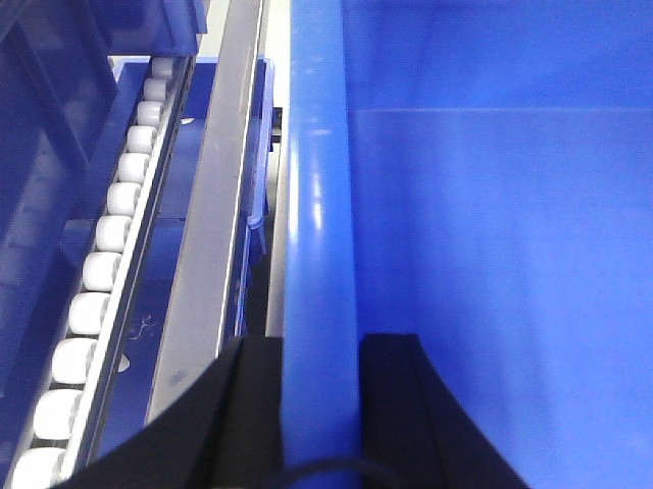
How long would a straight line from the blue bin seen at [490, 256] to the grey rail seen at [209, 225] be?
19.0 centimetres or so.
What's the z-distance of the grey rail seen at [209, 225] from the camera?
Roughly 36.1 centimetres from the viewpoint.
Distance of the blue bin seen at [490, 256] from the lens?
That's 29.0 centimetres.
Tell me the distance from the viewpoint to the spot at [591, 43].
28.4 centimetres.
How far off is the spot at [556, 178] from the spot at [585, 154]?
2.7 centimetres
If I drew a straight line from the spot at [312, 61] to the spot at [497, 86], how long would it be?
They're about 20.1 centimetres apart.
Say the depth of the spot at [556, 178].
Roughly 31.0 centimetres from the viewpoint.
